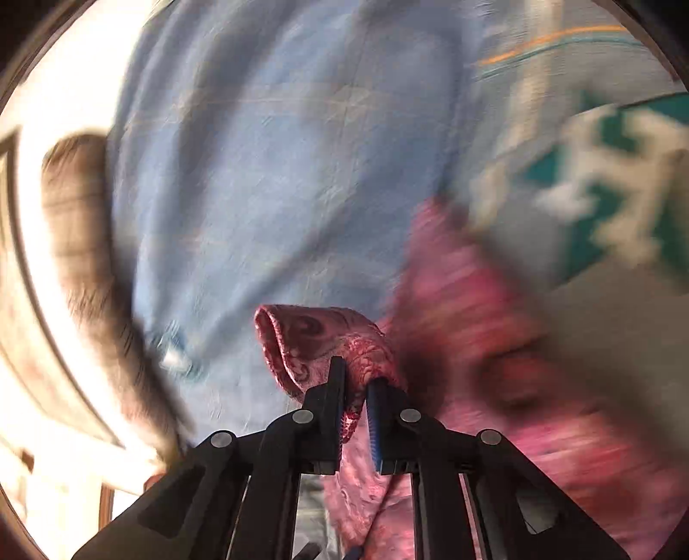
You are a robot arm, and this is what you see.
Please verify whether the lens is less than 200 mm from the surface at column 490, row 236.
Yep

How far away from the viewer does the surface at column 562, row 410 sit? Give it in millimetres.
Approximately 64 mm

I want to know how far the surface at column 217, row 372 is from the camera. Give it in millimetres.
Approximately 379 mm

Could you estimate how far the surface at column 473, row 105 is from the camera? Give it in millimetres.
Approximately 149 mm

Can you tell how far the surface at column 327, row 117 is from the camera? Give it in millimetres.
Approximately 176 mm

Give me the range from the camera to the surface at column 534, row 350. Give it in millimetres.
Approximately 87 mm

